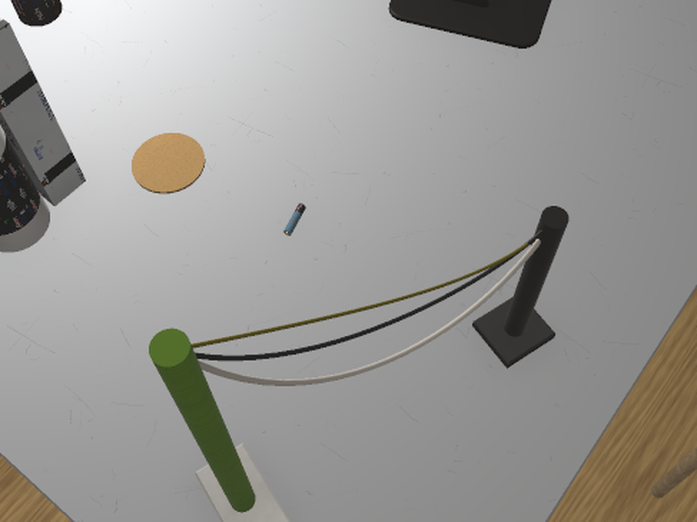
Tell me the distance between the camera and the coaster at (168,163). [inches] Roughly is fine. 42
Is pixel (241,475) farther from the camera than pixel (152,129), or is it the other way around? pixel (152,129)
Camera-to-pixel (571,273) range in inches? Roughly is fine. 39
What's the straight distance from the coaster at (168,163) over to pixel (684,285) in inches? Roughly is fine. 26
